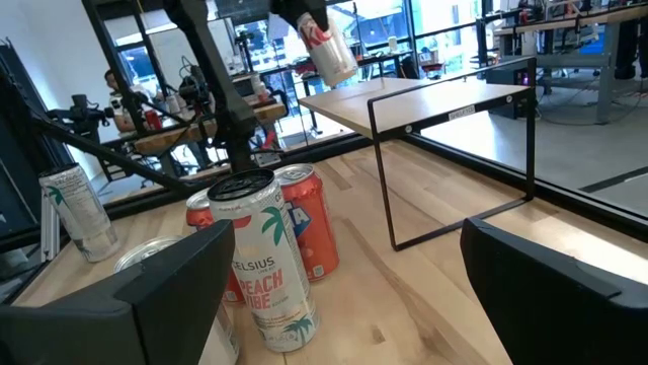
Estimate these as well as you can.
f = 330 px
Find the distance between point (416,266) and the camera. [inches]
14.1 in or so.
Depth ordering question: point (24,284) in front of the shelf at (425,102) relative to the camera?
Nope.
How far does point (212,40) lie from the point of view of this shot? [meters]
Maybe 0.665 m.
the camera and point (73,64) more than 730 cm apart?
Nope.
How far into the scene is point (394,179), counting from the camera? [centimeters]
57.7 cm or so.
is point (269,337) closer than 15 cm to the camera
Nope.
